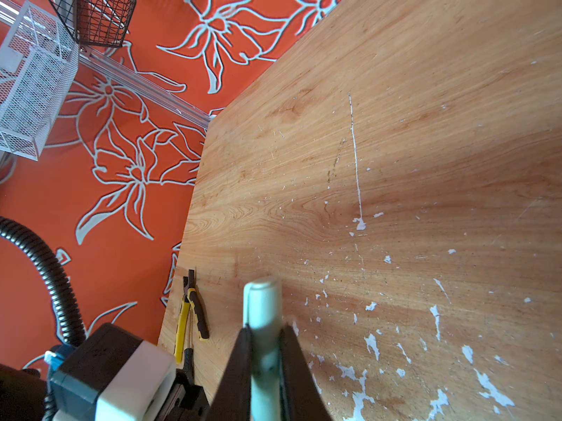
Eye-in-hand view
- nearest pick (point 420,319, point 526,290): point 526,290
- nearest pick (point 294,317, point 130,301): point 294,317
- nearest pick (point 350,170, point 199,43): point 350,170
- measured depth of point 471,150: 0.204 meters
